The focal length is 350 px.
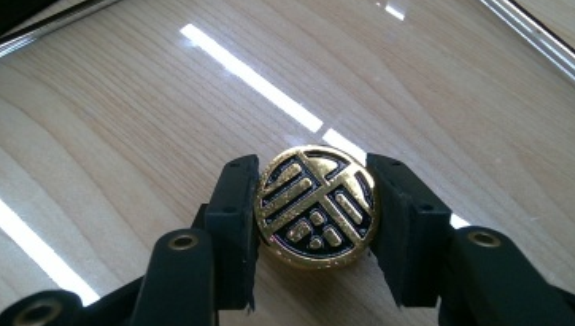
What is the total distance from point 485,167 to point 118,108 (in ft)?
0.453

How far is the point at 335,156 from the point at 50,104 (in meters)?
0.111

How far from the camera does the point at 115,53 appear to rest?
0.447ft

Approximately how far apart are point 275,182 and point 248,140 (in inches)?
1.68

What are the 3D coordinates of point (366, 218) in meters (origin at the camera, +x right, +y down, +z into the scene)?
(0.019, 0.014, 0.085)

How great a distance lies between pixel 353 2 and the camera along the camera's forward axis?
0.152 m

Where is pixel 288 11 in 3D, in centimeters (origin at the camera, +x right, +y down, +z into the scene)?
(0.0, -6.5, 14.8)

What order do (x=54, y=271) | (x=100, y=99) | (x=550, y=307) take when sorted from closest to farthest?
(x=550, y=307) < (x=54, y=271) < (x=100, y=99)

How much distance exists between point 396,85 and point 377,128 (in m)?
0.021

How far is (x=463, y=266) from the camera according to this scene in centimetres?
6.2

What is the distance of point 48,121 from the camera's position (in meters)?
0.125

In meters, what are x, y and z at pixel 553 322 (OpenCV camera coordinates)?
(0.037, 0.022, 0.048)

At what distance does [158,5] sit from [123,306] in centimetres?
12.8

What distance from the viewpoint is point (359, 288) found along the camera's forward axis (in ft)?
0.363

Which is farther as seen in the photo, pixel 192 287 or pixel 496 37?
pixel 496 37

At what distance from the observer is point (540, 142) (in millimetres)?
132

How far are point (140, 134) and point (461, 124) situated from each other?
121 mm

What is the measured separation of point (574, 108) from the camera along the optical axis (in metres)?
0.138

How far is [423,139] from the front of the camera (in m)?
0.130

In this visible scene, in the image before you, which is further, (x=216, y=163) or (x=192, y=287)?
(x=216, y=163)

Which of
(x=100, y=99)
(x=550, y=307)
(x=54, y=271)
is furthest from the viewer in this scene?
(x=100, y=99)

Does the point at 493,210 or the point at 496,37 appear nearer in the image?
the point at 493,210

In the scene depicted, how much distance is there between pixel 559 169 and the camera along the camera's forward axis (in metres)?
0.129
